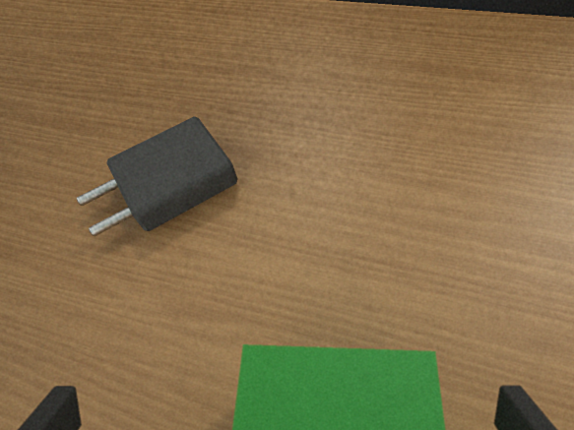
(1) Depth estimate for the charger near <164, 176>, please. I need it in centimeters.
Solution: 17.0 centimeters
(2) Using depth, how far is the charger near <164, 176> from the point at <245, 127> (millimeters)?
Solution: 53 millimeters
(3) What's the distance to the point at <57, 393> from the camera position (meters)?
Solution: 0.097 meters
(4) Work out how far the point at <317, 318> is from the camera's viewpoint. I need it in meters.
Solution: 0.145 meters
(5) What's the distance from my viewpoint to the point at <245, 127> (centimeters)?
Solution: 20.3 centimeters
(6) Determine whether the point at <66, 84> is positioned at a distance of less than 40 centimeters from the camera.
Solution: yes
